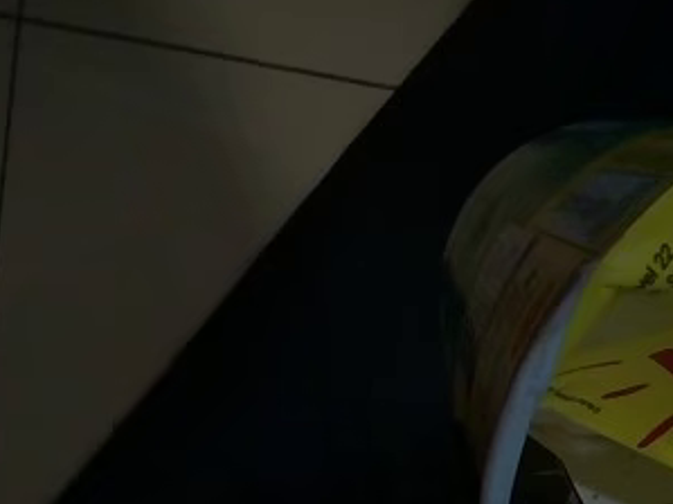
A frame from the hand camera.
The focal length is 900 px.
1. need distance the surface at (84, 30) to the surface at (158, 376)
24.0 cm
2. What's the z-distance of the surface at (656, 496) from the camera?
14.7 cm
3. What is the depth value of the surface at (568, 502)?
7.5 cm
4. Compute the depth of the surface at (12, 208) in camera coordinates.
66.2 cm
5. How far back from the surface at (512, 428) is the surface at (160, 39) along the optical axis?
55.9 cm
